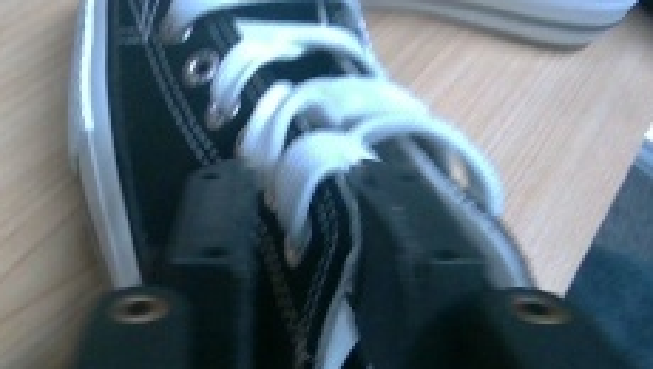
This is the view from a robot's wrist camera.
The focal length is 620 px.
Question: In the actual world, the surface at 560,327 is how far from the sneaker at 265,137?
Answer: I get 7.1 centimetres.

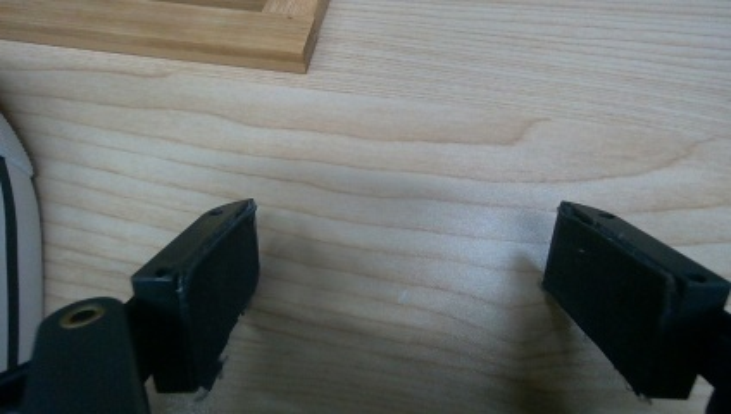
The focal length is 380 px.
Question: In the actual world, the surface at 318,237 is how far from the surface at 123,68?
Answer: I get 10.5 centimetres.

